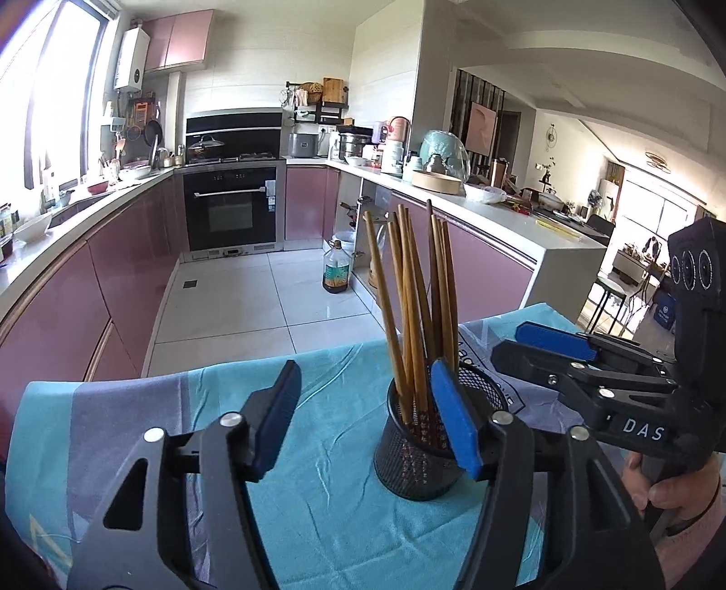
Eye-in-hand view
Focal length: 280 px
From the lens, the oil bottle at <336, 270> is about 1.9 m away.
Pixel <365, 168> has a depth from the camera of 1.7 m.
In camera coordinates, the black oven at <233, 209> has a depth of 2.0 m.
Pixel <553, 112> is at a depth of 3.0 m.
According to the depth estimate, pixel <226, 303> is 1.6 m from the camera.
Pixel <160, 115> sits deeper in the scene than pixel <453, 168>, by 0.3 m.
